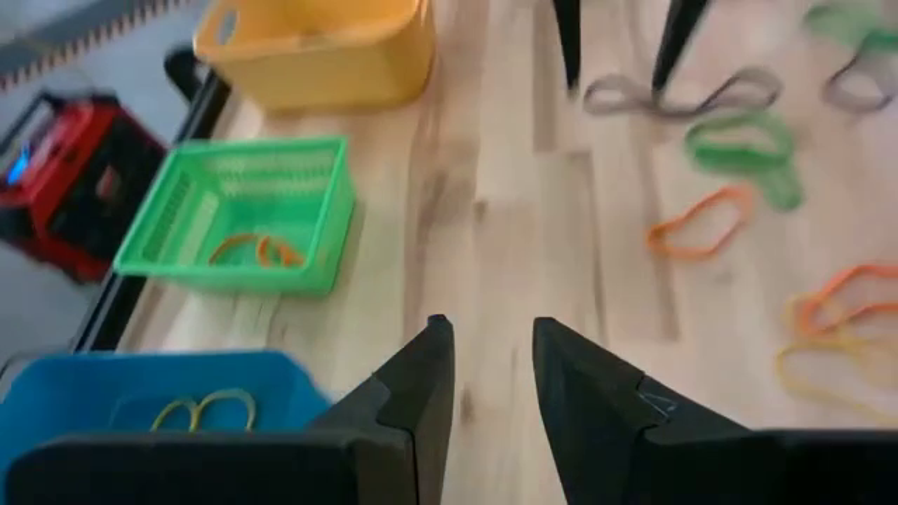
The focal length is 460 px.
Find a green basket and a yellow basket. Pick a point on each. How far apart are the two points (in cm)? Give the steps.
Green basket: pixel (260, 187), depth ~ 38.0 cm
Yellow basket: pixel (306, 54), depth ~ 36.1 cm
Difference in the image plane ~ 11.3 cm
Depth difference = 38.0 - 36.1 = 1.9 cm
Distance = sqrt(difference in the image plane**2 + depth difference**2) = sqrt(11.3**2 + 1.9**2) = 11.5 cm
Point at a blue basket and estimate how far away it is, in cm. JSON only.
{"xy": [79, 393], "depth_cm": 29.1}
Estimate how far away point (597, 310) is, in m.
0.288
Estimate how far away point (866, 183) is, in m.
0.294
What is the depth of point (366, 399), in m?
0.066
